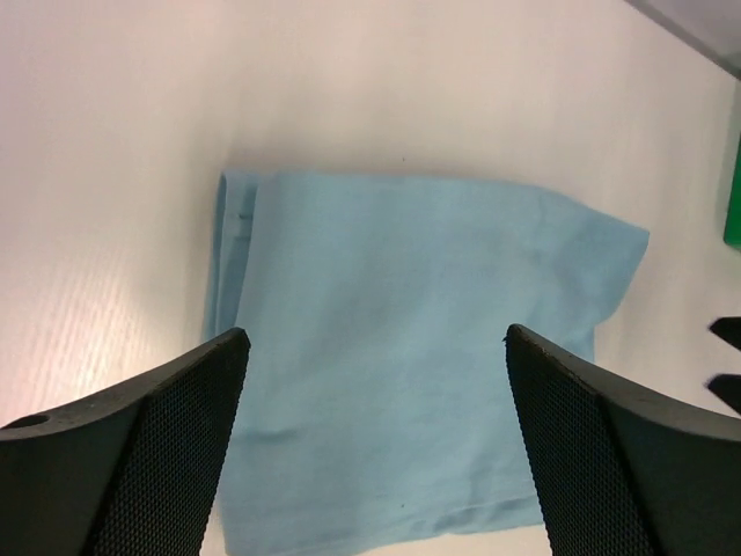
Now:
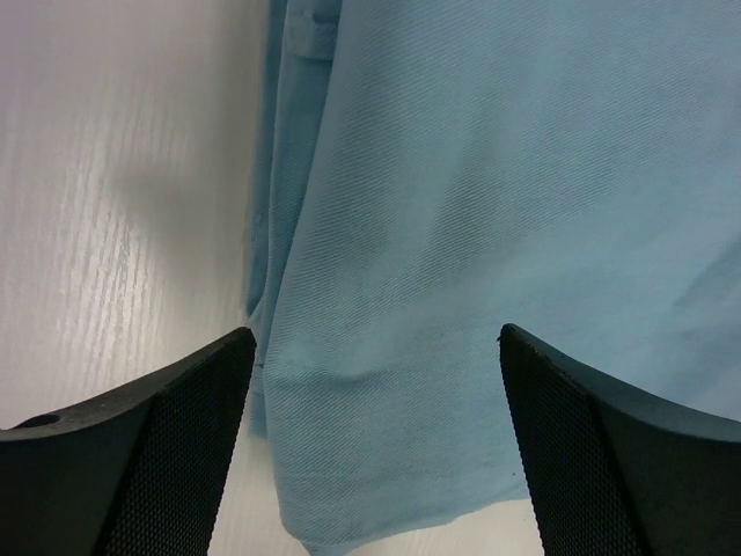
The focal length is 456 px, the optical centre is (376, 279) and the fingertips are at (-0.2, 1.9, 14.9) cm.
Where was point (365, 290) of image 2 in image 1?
[277, 368]
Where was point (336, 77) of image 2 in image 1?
[253, 247]
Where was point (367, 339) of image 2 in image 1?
[282, 405]
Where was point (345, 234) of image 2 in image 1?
[261, 332]
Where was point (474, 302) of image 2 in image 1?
[356, 376]
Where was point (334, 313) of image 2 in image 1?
[257, 385]
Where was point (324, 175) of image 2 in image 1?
[248, 301]
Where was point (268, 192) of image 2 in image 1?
[215, 313]
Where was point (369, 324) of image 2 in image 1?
[282, 393]
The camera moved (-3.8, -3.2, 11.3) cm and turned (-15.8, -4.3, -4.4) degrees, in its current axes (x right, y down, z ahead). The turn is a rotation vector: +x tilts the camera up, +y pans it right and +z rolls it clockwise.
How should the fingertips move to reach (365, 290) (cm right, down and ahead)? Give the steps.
In image 1: (277, 368)
Lens distortion: small
Without the rotation = (277, 368) rotated by (15.8, 4.3, 4.4) degrees = (312, 234)
Disparity in y = 234 − 290 = -56 px
Pixels from centre = 234 − 279 = -45 px
Depth = (focal length × move down − pixels from centre × move ahead) / disparity = (456 × (-3.2) − (-45) × 11.3) / (-56) = (-1459.2 − (-508.5)) / (-56) = -950.7 / (-56) = 17.0 cm
Right of the camera = (x − centre x) × depth / focal length = (365 − 376) × 17.0 / 456 = -0.4 cm
Down from the camera = (y − centre y) × depth / focal length = (290 − 279) × 17.0 / 456 = 0.4 cm
Offset = (right, down, depth) − fingertips = (-0.4, 0.4, 17.0) − (-0.2, 1.9, 14.9) = (-0.2, -1.5, 2.1) cm
Between the fingers? no
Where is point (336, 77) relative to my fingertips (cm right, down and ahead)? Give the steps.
In image 1: (253, 247)
Lens distortion: too large to triangulate
Depth ≈ 15.7 cm
Right of the camera = (x − centre x) × depth / focal length = (336 − 376) × 15.7 / 456 = -1.4 cm
Down from the camera = (y − centre y) × depth / focal length = (77 − 279) × 15.7 / 456 = -7.0 cm
Offset = (right, down, depth) − fingertips = (-1.4, -7.0, 15.7) − (-0.2, 1.9, 14.9) = (-1.2, -8.9, 0.8) cm
Between the fingers? no
